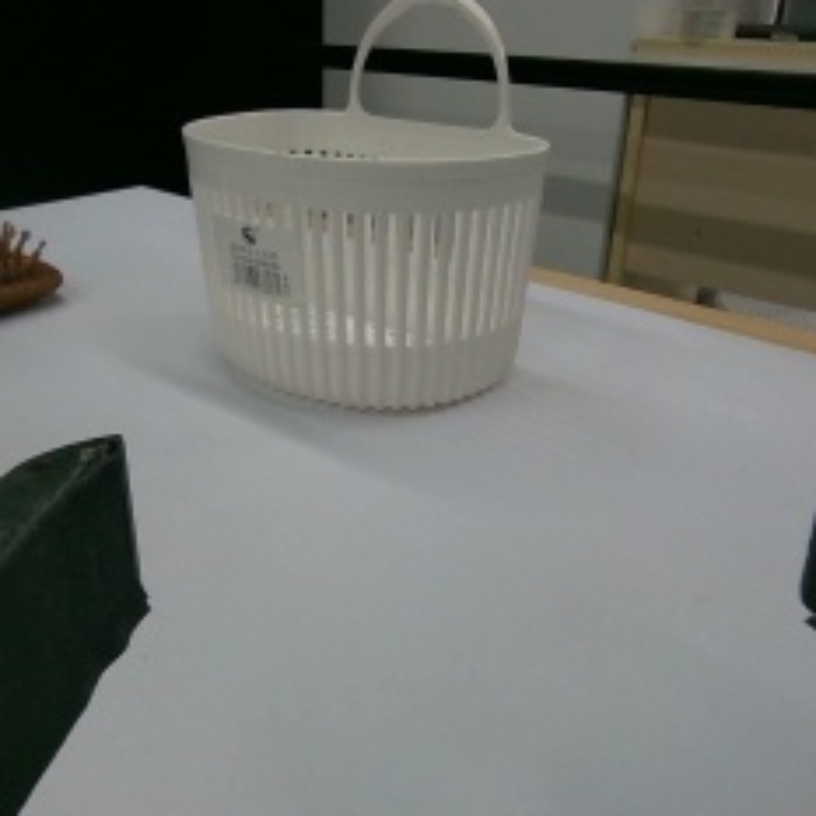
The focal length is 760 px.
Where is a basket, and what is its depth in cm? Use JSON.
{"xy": [365, 211], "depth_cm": 27.2}
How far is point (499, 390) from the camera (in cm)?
33.6
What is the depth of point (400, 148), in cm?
37.4
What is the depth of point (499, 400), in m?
0.327
